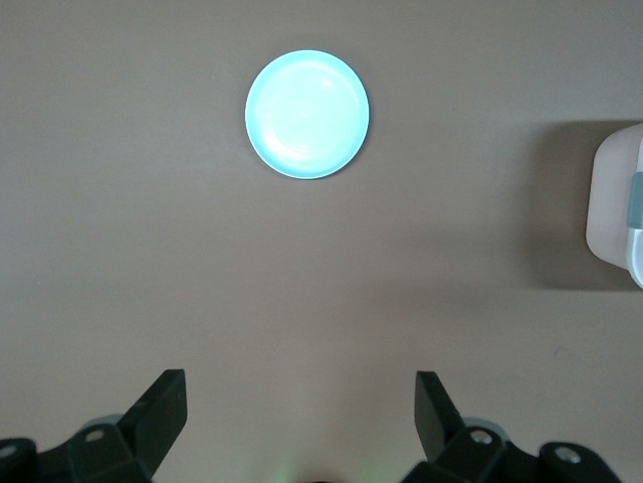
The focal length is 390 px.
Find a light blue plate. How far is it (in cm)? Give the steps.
Pixel: (306, 106)
Opposite edges: (306, 50), (306, 178)
Apparent size = 178 - 50 = 128 px
Physical size ≈ 18.6 cm
Depth = focal length * physical size / apparent size = 390 * 18.6 / 128 = 56.7 cm
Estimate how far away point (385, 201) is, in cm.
61.1
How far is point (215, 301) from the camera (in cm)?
65.3
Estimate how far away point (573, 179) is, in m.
0.589
